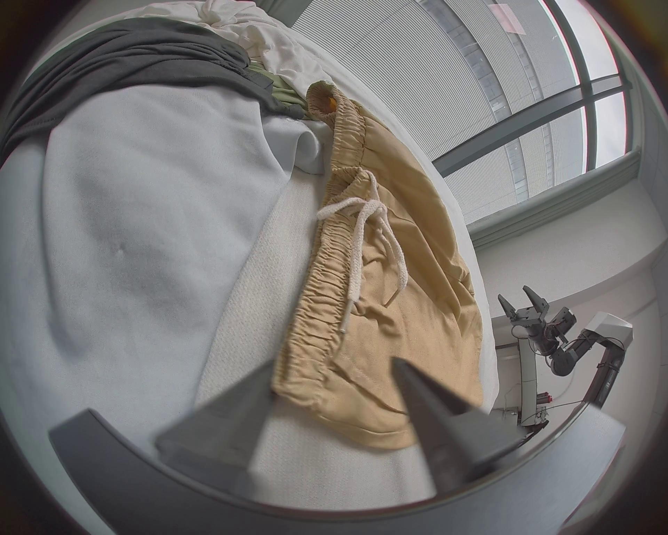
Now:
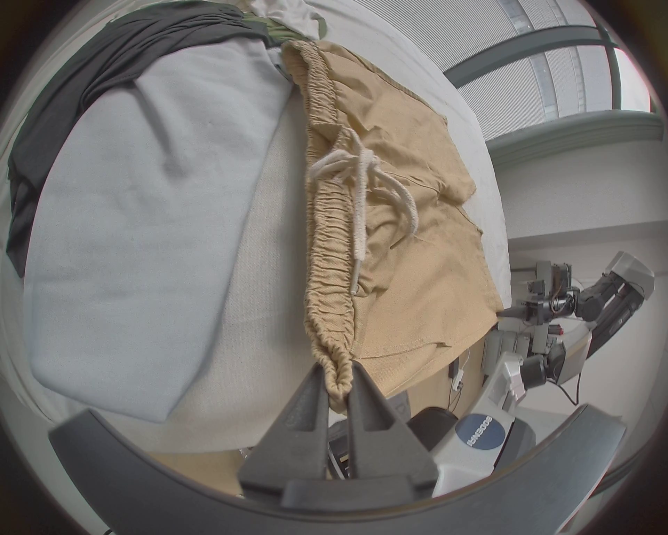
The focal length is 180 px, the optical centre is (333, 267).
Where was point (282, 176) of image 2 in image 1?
[248, 356]
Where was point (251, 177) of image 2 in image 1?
[190, 371]
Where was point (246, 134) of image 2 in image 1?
[187, 278]
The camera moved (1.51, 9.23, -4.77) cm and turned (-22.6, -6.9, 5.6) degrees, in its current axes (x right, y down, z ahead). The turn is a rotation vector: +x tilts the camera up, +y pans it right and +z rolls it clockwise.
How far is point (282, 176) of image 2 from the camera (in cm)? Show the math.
In image 1: (248, 356)
Lens distortion: too large to triangulate
Estimated depth ≈ 14.3 cm
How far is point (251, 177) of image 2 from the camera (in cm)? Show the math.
In image 1: (190, 371)
Lens distortion: too large to triangulate
Estimated depth ≈ 12.4 cm
